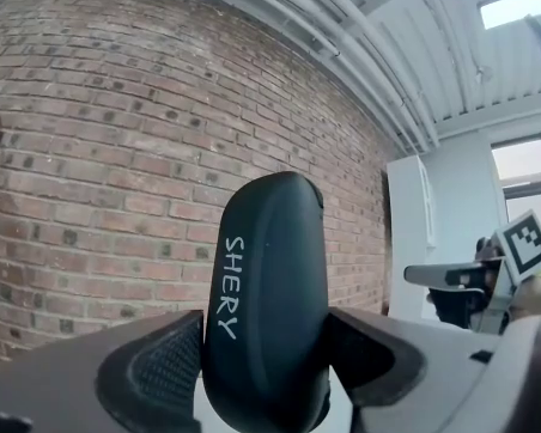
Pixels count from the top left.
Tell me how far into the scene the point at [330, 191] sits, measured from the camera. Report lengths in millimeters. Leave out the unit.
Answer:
891
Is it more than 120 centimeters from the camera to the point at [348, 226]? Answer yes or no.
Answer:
no
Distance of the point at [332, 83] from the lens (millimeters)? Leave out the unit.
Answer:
1117
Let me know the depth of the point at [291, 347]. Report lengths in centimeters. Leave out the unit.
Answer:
8.2
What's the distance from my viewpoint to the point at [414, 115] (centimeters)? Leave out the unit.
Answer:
142.5
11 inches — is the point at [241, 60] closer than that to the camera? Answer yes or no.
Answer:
no
